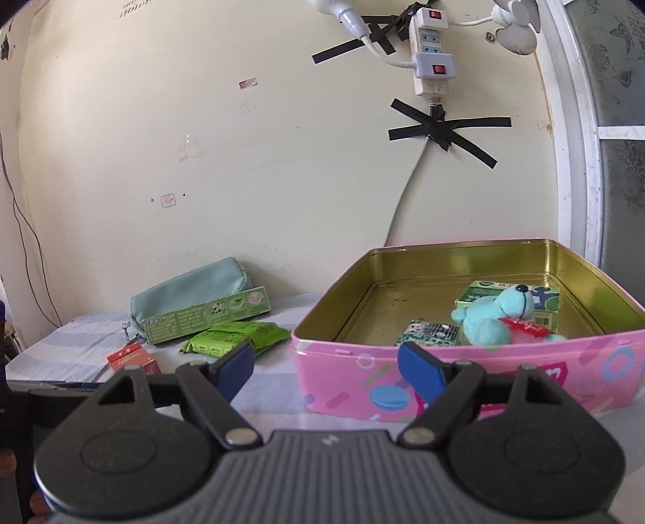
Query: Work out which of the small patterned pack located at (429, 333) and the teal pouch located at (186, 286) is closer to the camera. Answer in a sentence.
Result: It looks like the small patterned pack is nearer.
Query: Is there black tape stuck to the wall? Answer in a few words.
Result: Yes, there is.
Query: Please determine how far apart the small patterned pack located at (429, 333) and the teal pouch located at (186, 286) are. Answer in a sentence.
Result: My estimate is 397 mm.
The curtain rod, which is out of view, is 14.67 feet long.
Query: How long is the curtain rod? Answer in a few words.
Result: 14.67 feet
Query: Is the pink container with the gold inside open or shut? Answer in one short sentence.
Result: The pink container is open.
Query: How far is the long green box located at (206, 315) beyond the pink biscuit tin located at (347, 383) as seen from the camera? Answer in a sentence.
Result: The gap is 207 mm.
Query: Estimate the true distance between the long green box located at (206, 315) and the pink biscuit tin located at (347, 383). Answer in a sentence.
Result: It's about 285 mm.
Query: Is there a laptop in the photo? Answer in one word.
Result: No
